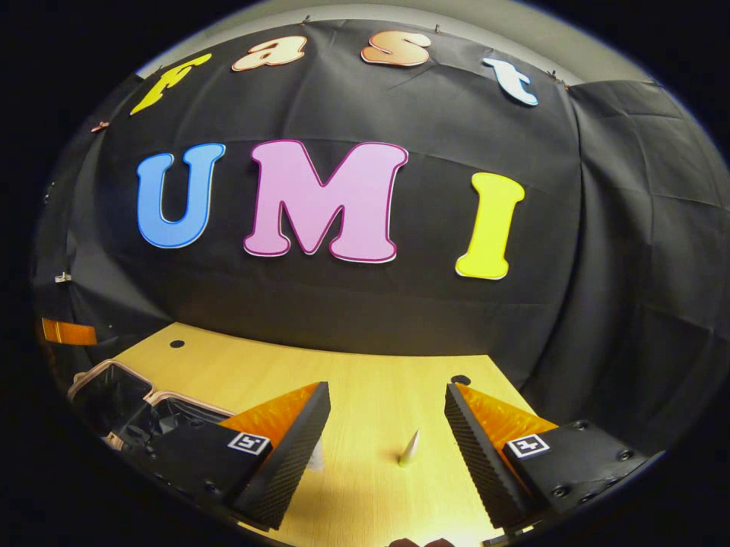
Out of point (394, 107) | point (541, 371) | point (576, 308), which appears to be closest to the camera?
point (394, 107)

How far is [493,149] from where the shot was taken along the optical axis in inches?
19.68

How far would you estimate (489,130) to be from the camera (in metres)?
0.487

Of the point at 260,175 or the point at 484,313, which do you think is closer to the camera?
the point at 260,175

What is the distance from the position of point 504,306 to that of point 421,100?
27.06 inches

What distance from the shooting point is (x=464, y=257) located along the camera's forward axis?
1.845 ft

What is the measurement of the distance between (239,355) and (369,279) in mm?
451

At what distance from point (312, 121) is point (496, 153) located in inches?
18.82

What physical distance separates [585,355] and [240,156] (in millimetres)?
1193

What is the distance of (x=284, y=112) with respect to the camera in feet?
1.533

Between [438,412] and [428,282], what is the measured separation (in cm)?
34.9

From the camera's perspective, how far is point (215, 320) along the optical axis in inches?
25.18

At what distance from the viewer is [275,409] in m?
0.103

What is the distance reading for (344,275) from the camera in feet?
1.882

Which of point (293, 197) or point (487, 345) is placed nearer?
point (293, 197)

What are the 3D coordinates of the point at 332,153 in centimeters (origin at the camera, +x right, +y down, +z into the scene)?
(-8.0, -31.2, 49.6)

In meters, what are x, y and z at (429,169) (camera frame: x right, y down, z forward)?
(0.145, -0.278, 0.509)

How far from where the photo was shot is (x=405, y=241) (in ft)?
1.805

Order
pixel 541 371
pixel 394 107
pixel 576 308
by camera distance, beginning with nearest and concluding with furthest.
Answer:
pixel 394 107
pixel 576 308
pixel 541 371

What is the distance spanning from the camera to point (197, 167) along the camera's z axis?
1.582 ft

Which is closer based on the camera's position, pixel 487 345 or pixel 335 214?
pixel 335 214

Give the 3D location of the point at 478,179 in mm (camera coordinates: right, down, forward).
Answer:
(276, -269, 516)
